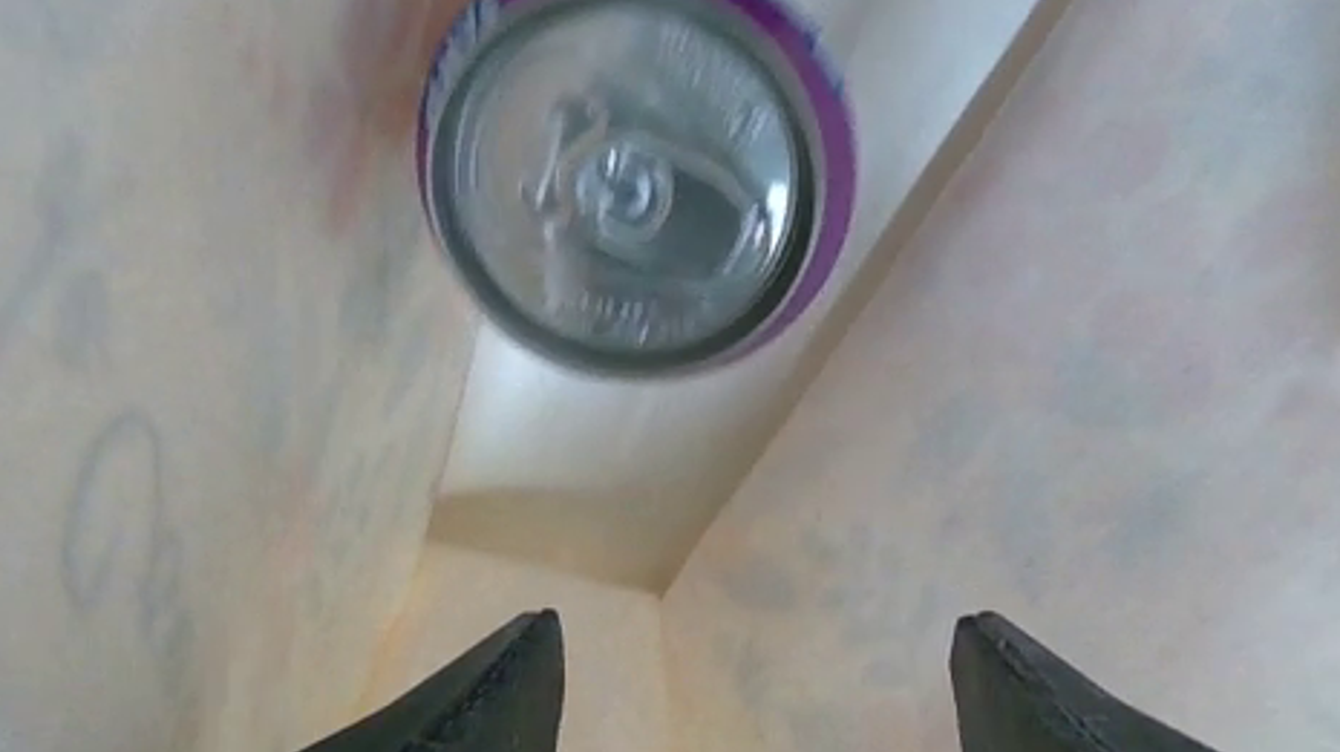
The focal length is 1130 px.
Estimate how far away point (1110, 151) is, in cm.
21.9
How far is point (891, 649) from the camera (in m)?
0.227
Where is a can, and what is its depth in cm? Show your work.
Pixel: (632, 116)
Opposite edges: (419, 155), (854, 155)
Size in the image = 854 - 419 = 435 px
True size ~ 6.0 cm
Depth = focal length * true size / size in the image = 1130 * 6.0 / 435 = 15.6 cm
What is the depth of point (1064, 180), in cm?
22.6
